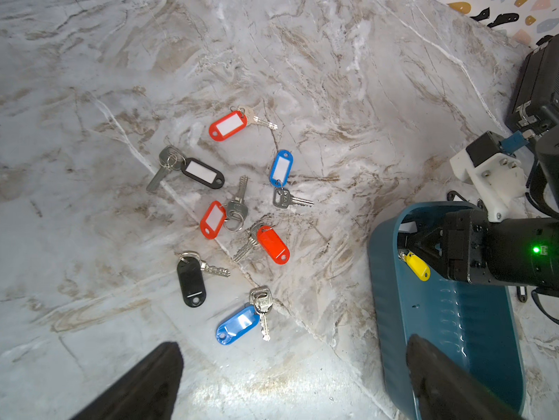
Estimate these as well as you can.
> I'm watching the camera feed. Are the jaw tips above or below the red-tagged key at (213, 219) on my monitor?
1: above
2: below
2
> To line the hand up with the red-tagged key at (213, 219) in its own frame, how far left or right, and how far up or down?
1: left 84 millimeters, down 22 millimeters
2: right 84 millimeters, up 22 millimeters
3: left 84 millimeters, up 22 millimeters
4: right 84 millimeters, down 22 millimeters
1
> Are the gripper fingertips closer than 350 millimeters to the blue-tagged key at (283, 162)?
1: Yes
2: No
1
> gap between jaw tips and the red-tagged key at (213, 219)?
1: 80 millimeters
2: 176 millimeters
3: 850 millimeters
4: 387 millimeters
2
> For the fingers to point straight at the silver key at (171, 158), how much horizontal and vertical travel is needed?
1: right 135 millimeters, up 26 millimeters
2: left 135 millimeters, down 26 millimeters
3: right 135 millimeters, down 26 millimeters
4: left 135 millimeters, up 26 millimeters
4
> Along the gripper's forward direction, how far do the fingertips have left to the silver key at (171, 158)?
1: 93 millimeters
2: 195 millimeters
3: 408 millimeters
2
